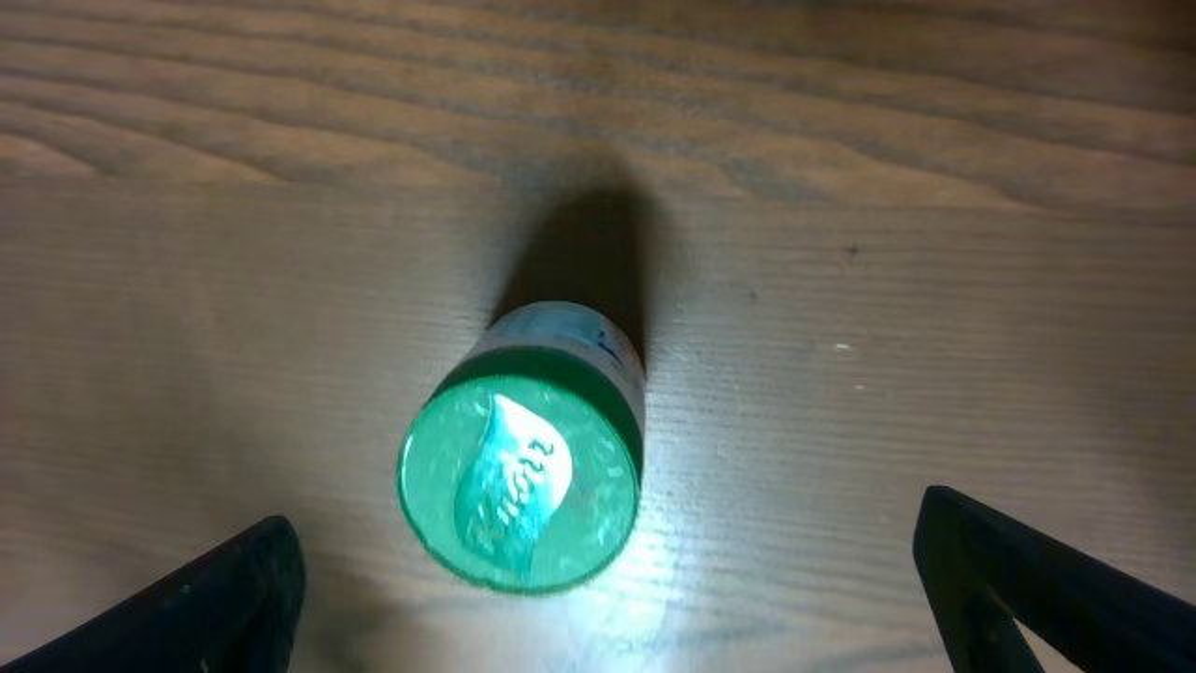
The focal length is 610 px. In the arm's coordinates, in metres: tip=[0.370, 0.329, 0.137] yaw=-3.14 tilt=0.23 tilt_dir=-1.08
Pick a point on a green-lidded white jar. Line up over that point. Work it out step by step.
Green-lidded white jar: at (520, 460)
Going straight down, the gripper lands at: (622, 404)
Error right in the picture ≈ -0.026 m
Error up in the picture ≈ -0.013 m
Picture right, in the arm's axes = (cos(yaw), sin(yaw)) = (cos(-3.14), sin(-3.14)) = (-1.000, -0.002)
Picture up, in the arm's axes = (-sin(yaw), cos(yaw)) = (0.002, -1.000)
Move = error right * picture right + error up * picture up = -0.026 * (-1.000, -0.002) + (-0.013) * (0.002, -1.000) = (0.026, 0.013) m
New position = tip + move = (0.370, 0.329) + (0.026, 0.013) = (0.396, 0.342) m
Distance to move = sqrt(0.026^2 + 0.013^2) = 0.029 m
Already lined up (within 0.02 m)? 0.029 >= 0.02, so no
